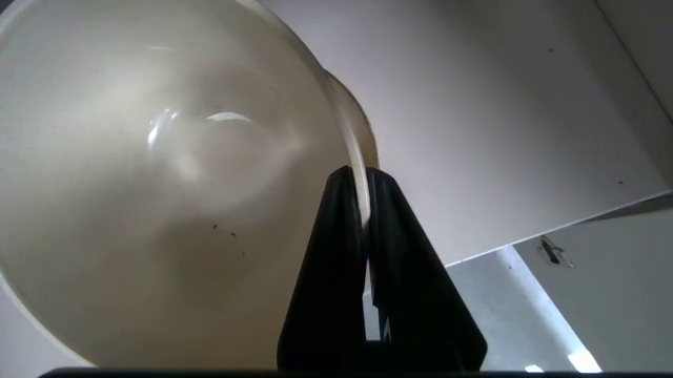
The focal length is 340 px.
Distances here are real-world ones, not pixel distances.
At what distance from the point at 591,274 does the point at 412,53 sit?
0.260 metres

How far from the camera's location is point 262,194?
0.578ft

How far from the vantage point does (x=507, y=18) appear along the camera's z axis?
0.199 m

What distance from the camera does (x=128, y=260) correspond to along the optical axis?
0.528 feet

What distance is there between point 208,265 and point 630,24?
9.63 inches

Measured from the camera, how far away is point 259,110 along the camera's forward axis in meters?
0.172

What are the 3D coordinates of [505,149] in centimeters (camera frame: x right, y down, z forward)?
(9.2, -2.1, 18.4)

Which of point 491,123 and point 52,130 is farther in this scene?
point 491,123

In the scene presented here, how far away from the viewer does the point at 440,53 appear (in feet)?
0.670

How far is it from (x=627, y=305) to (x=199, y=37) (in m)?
0.359

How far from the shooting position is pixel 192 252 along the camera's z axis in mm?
173

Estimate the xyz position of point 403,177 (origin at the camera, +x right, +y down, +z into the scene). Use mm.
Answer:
(39, -6, 194)

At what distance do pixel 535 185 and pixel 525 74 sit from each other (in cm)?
6.4

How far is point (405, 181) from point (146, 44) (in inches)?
5.57

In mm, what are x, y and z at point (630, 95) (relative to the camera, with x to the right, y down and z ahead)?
(153, -48, 175)

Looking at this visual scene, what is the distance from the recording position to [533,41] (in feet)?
0.634

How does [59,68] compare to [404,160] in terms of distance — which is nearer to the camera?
[59,68]

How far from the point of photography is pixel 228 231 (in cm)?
17.7

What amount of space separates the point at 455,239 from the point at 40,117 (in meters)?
0.199

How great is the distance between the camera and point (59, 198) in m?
0.151

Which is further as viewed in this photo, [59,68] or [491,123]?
[491,123]
